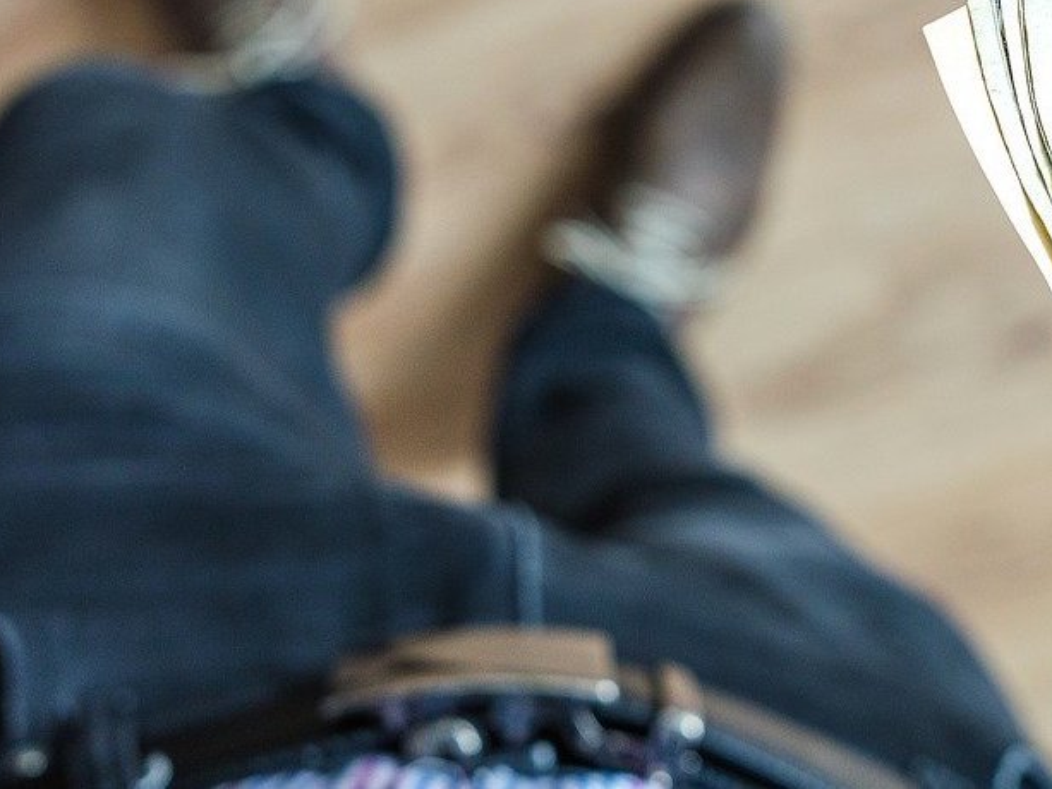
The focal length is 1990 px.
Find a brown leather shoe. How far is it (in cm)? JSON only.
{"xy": [682, 160], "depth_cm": 109.1}
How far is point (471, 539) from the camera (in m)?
0.742
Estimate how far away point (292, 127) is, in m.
1.020
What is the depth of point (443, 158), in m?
1.097
